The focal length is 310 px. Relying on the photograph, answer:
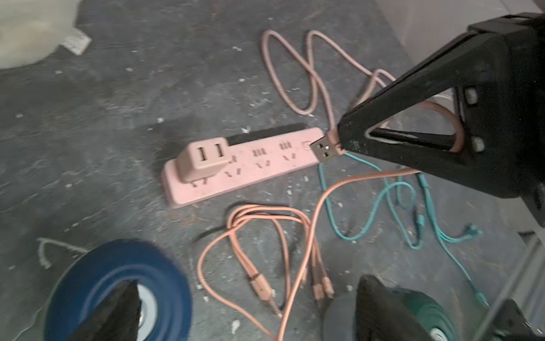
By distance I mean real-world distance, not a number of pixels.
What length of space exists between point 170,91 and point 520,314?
642 millimetres

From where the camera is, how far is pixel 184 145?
0.351 meters

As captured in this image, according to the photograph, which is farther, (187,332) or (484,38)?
(187,332)

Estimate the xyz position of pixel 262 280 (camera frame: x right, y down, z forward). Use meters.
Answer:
(-0.012, 0.104, 0.340)

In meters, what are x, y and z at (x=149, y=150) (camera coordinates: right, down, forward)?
(-0.136, -0.022, 0.327)

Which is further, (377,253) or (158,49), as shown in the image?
(377,253)

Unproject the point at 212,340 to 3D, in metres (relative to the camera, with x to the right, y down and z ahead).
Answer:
(-0.058, 0.146, 0.310)

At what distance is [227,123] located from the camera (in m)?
0.393

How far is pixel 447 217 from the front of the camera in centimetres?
57.9

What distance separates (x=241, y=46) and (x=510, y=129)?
38.5 cm

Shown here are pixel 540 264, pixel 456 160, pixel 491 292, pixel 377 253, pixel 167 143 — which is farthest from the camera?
pixel 540 264

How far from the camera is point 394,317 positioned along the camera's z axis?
0.256 feet

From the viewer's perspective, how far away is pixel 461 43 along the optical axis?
139 mm

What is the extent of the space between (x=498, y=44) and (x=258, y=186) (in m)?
0.293

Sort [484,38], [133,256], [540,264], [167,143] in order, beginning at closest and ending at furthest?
[484,38]
[133,256]
[167,143]
[540,264]

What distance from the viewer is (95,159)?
11.60 inches

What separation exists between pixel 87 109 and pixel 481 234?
2.196 ft

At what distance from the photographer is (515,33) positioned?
0.121 m

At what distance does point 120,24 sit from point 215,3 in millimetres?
160

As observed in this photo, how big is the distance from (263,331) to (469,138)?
0.894 ft

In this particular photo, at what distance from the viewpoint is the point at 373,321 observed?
0.280 feet

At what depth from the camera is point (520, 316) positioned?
1.883ft

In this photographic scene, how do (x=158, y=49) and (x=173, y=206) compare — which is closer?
(x=173, y=206)
